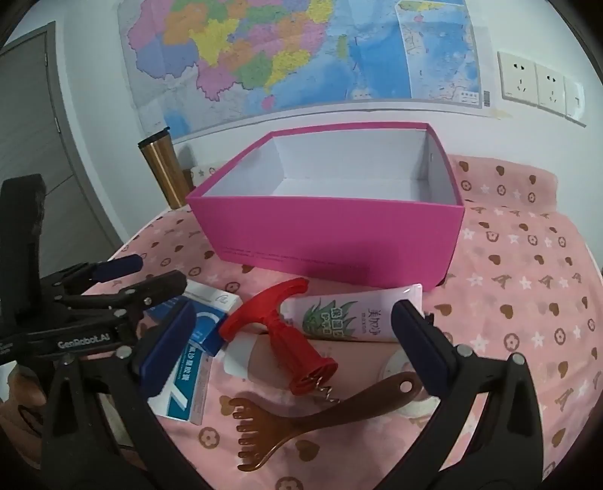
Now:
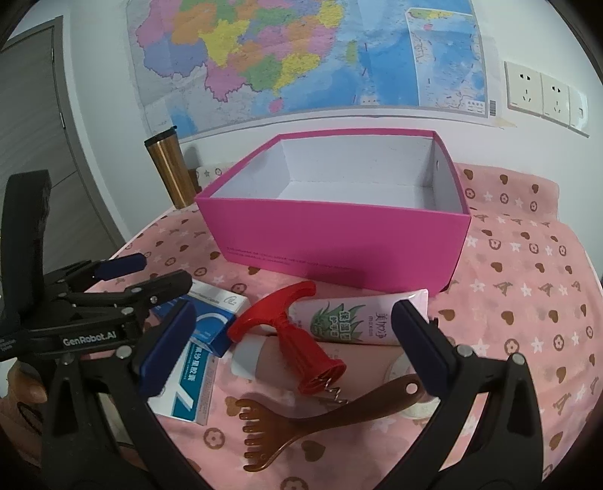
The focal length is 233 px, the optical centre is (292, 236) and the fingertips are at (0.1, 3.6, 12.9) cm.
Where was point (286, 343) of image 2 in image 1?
[277, 342]
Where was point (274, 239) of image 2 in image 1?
[265, 236]
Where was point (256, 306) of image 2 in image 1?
[248, 304]
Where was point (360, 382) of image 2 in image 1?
[353, 381]
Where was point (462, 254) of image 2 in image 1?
[457, 247]
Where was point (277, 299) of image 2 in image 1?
[268, 296]
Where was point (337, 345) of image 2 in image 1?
[330, 343]
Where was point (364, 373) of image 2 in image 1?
[357, 371]
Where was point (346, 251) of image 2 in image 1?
[337, 246]
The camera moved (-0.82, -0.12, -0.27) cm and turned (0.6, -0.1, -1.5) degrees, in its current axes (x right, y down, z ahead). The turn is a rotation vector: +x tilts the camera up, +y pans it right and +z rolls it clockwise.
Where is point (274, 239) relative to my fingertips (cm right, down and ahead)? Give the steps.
Match in image 1: (265, 236)
Lens distortion: small
Without the rotation = (265, 236) rotated by (-0.6, 0.1, 1.5) degrees = (265, 238)
Disparity in x = 265 - 274 = -9 px, too small to triangulate
Estimated depth ~ 24.3 cm
Right of the camera = (x - centre x) * depth / focal length = (274 - 292) * 24.3 / 233 = -1.9 cm
Down from the camera = (y - centre y) * depth / focal length = (239 - 236) * 24.3 / 233 = 0.3 cm
From the fingertips = (right, down, depth) - fingertips = (-1.9, 0.3, 24.3) - (0.1, 3.6, 12.9) = (-2.0, -3.3, 11.4) cm
If I closed now, would that point be between the fingertips? no
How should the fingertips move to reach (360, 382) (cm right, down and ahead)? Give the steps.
Match in image 1: (353, 381)
Lens distortion: too large to triangulate
Estimated depth ~ 14.2 cm
Right of the camera ~ 5.0 cm
Down from the camera ~ 10.9 cm
From the fingertips = (right, down, depth) - fingertips = (5.0, 10.9, 14.2) - (0.1, 3.6, 12.9) = (4.9, 7.3, 1.3) cm
If I closed now, would that point be between the fingertips? no
